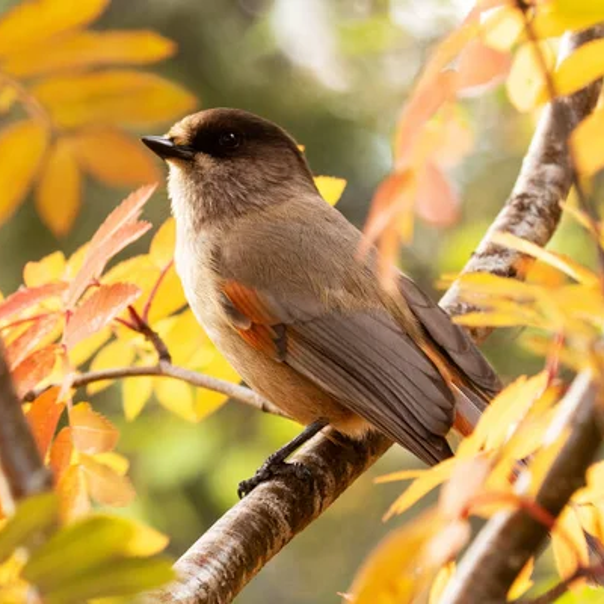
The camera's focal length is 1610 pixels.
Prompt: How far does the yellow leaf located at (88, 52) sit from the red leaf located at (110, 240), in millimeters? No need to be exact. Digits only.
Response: 182

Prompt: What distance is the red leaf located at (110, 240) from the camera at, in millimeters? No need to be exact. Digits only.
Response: 603

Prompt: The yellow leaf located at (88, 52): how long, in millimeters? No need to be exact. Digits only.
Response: 46

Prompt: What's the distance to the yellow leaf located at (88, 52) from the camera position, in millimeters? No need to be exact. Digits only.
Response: 427

